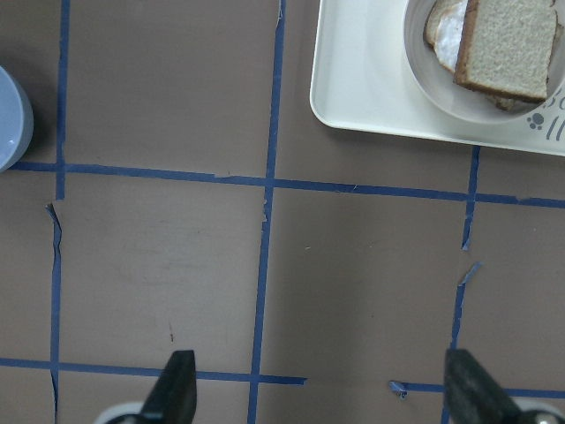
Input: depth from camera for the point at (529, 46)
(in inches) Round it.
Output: about 17 in
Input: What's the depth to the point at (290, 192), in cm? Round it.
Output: about 48 cm
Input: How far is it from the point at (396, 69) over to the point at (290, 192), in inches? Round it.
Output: about 7 in
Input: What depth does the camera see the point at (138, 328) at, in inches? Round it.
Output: about 19 in
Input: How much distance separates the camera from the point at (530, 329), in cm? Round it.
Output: about 50 cm
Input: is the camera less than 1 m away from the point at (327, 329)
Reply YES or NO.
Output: YES
